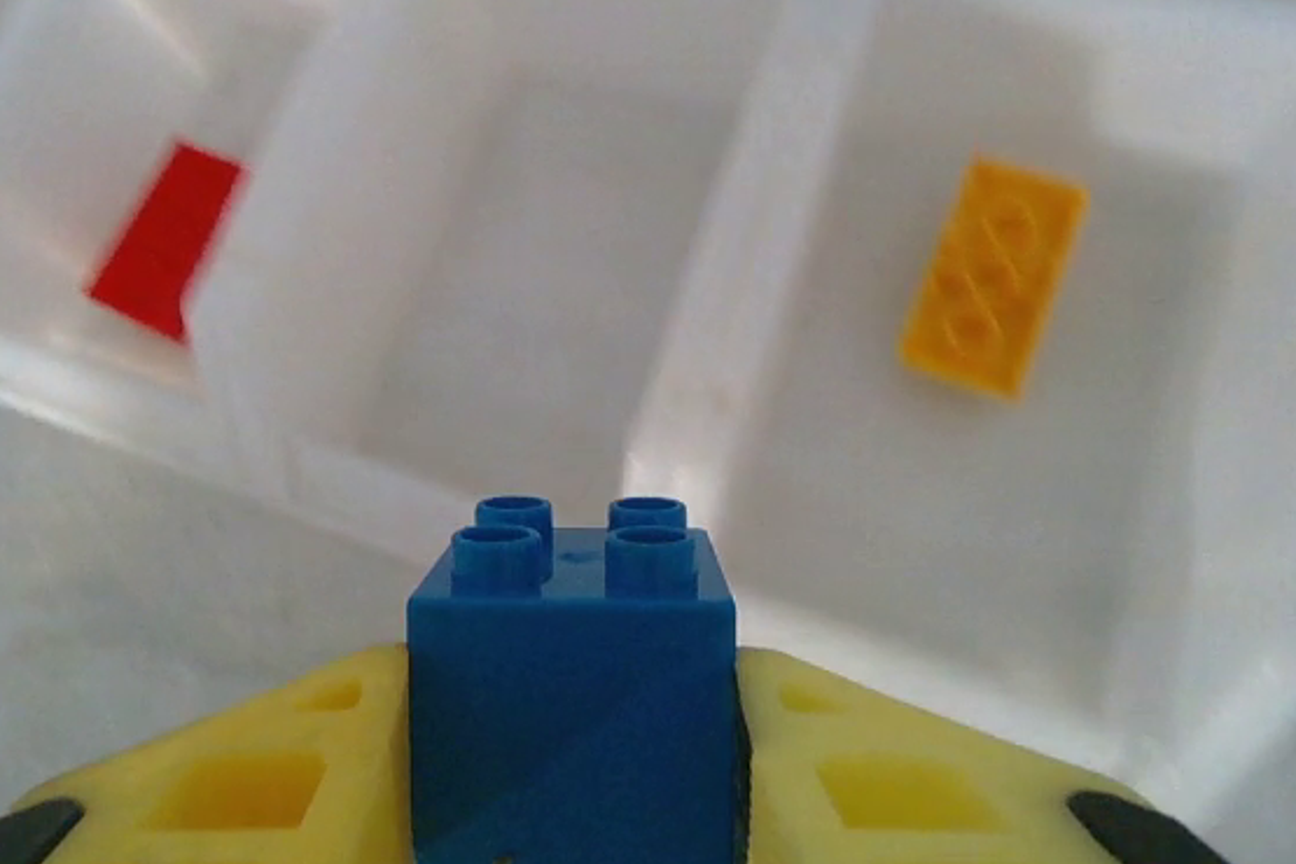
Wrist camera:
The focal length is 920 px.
### Relative to the red brick at (x=166, y=239), is the camera's pointing error a leftward one?
no

### After applying np.flipud to the image, which would appear higher, the blue brick at (x=568, y=706) or the red brick at (x=166, y=239)?
the blue brick

